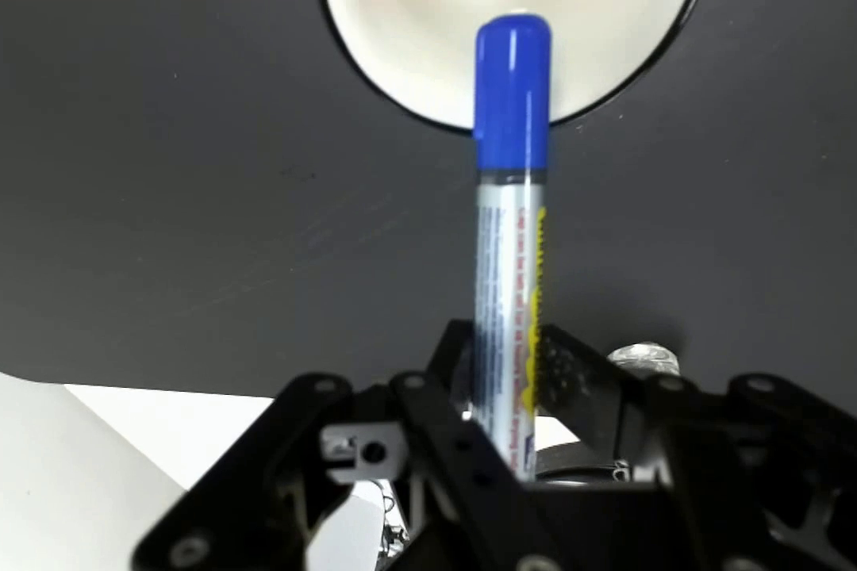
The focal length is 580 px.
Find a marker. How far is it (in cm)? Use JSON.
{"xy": [514, 36], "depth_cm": 13.7}
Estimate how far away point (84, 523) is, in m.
0.699
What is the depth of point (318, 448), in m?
0.106
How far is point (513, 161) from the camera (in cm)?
14.5
